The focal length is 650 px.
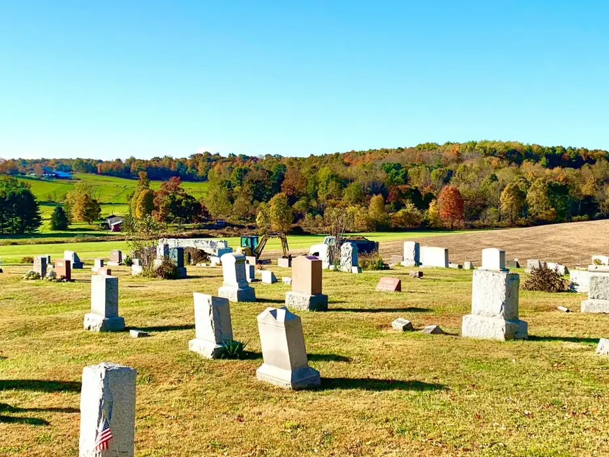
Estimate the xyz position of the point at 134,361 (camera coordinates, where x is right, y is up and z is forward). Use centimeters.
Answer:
(-340, -263, 1306)

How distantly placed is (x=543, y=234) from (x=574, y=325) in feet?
139

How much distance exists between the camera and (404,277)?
27.0 metres

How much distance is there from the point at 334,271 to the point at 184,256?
9.48 meters

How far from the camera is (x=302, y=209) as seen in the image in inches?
2981

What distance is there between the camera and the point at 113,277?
16361mm

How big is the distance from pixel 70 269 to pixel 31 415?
66.4 feet

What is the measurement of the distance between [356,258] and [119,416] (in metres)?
23.9

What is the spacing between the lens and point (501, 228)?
67900 millimetres

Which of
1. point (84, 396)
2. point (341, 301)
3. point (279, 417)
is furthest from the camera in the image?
point (341, 301)

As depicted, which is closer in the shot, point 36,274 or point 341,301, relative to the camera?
point 341,301

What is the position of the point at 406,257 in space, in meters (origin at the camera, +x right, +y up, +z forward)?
(5.50, -1.56, 35.90)

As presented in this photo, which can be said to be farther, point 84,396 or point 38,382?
point 38,382

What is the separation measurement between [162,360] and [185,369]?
0.95 metres

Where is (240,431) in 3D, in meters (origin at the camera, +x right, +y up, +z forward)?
(-0.89, -2.79, 9.14)

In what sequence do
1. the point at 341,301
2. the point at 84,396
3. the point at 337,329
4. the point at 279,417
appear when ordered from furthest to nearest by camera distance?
the point at 341,301, the point at 337,329, the point at 279,417, the point at 84,396

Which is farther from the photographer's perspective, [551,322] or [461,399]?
[551,322]

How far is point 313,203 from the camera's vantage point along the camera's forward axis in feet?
257

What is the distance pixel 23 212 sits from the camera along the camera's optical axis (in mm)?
76389

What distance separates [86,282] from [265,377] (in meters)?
18.2

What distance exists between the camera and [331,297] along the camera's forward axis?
2118cm

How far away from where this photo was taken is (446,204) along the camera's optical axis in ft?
238

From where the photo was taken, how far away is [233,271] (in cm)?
2117
